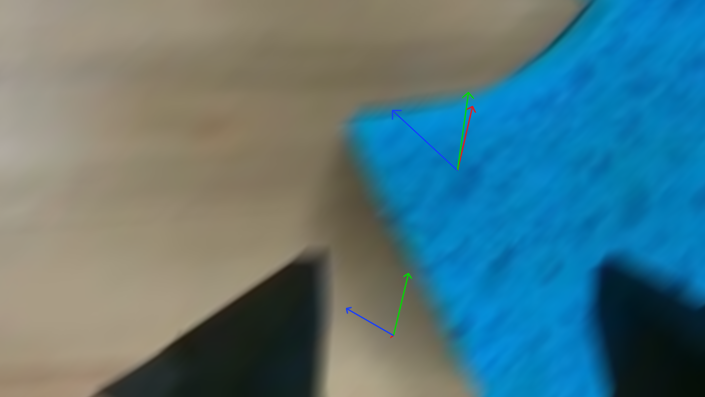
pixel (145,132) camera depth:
12.9 centimeters
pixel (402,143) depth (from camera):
11.5 centimeters
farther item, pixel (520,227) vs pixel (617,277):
Pixel (520,227)
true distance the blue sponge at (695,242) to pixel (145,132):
10.1 centimeters
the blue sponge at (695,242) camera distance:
12.2 centimeters
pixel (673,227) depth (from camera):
12.1 centimeters
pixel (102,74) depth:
12.6 centimeters
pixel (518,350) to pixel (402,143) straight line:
4.4 centimeters
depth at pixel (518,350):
12.6 centimeters
